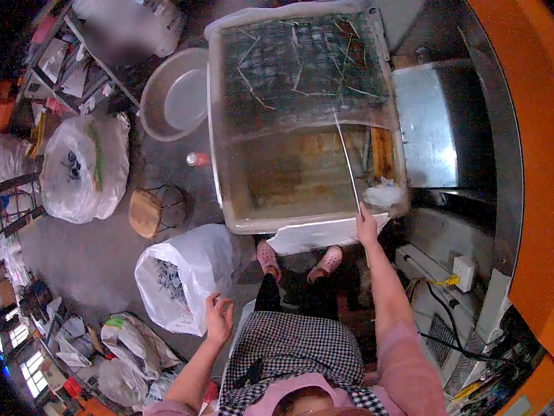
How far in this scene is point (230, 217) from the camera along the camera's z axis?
920 millimetres

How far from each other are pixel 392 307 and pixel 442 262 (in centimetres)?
40.0

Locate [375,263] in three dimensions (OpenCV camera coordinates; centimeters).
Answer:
(23.9, 13.6, 46.8)

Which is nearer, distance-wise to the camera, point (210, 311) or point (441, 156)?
point (210, 311)

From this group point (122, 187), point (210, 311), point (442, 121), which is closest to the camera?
point (210, 311)

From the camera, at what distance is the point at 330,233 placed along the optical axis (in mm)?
977

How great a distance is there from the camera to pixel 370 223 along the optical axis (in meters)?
0.547

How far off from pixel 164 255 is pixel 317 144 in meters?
0.800

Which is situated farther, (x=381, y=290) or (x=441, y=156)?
(x=441, y=156)

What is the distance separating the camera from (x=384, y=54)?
68.4 centimetres

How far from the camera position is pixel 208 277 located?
27.93 inches

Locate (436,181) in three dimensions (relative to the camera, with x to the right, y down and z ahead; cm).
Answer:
(62.4, -11.2, 66.6)

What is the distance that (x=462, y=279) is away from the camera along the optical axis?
41.2 cm

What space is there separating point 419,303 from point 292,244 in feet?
2.132

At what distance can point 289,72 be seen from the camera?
809mm

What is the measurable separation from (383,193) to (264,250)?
0.662 meters

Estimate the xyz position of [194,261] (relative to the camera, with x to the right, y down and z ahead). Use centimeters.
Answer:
(-31.4, 19.8, 74.7)

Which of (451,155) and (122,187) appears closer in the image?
(451,155)

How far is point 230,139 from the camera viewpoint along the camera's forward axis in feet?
2.921

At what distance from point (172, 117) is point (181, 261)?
919 mm

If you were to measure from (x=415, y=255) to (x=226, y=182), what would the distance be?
2.879 ft

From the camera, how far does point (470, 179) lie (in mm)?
554

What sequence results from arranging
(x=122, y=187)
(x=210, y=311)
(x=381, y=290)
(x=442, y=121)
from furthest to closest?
(x=122, y=187)
(x=442, y=121)
(x=210, y=311)
(x=381, y=290)
